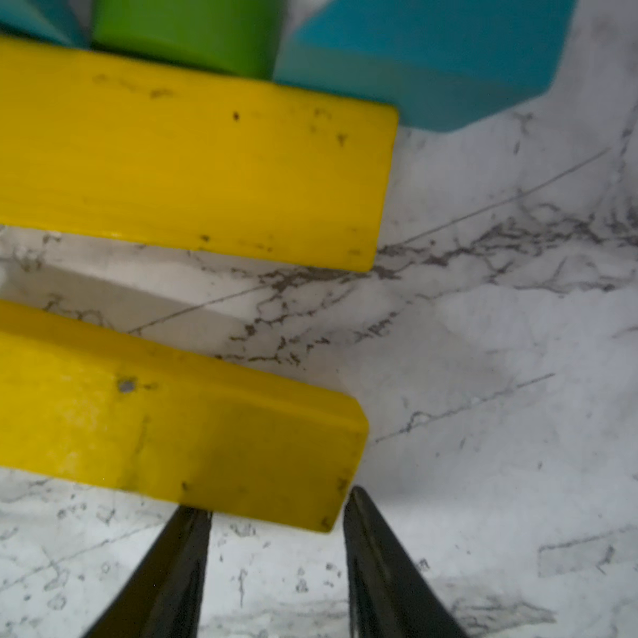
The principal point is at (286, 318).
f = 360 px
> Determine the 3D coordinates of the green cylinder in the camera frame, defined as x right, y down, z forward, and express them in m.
-0.010, -0.043, 0.061
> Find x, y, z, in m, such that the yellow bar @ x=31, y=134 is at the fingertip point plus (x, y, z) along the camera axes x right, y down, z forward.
-0.043, -0.079, -0.034
